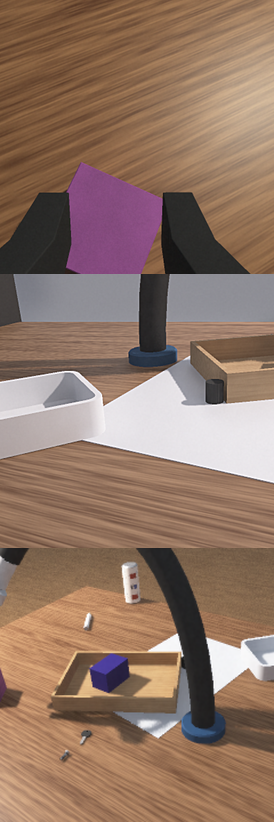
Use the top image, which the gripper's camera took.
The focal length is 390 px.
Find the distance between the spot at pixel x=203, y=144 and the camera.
about 33 cm

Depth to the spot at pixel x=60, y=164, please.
about 31 cm

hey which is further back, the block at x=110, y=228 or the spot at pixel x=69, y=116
the spot at pixel x=69, y=116

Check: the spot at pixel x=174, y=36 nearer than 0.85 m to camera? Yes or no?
yes

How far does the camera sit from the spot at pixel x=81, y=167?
about 25 cm

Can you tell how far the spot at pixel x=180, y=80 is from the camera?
about 35 cm

